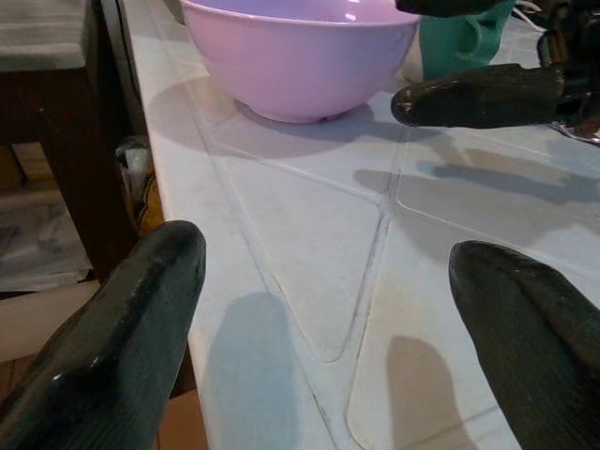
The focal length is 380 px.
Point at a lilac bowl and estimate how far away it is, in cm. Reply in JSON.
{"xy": [301, 60], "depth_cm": 18.9}
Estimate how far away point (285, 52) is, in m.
0.19
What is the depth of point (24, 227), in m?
0.81
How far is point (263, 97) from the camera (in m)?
0.22
